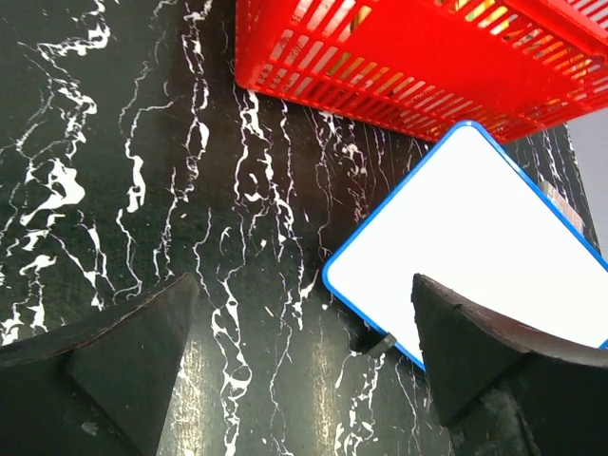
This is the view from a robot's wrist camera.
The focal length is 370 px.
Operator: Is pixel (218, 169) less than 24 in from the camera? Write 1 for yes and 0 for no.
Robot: 1
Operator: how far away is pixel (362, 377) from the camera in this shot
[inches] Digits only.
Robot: 14.9
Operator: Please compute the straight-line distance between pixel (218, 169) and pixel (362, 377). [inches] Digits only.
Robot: 10.0
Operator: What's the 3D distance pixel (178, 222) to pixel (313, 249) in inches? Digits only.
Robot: 5.4
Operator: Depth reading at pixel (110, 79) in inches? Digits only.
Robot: 13.0
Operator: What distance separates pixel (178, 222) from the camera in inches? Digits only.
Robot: 12.9
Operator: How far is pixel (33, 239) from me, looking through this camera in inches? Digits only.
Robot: 10.7
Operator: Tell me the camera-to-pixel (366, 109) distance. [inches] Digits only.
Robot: 17.0
